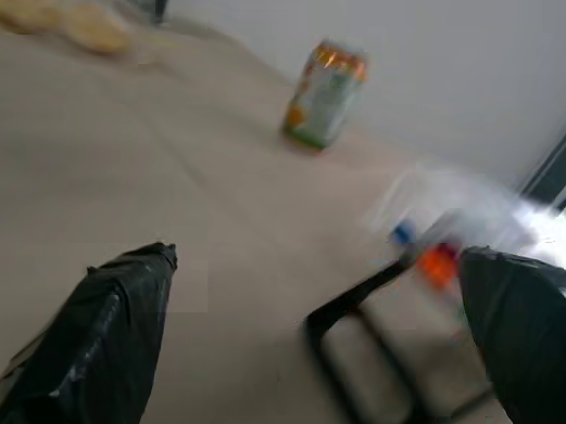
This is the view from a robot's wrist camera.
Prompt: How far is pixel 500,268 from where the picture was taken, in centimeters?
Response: It's 8.7 centimeters away.

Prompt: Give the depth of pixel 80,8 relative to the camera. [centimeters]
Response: Somewhere near 44.1 centimeters.

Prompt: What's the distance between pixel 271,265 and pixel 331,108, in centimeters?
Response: 22.4 centimeters

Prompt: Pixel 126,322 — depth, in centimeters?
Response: Maybe 7.0 centimeters.

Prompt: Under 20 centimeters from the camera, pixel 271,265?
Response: No.

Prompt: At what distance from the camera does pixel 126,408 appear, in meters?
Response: Estimated at 0.069 meters.

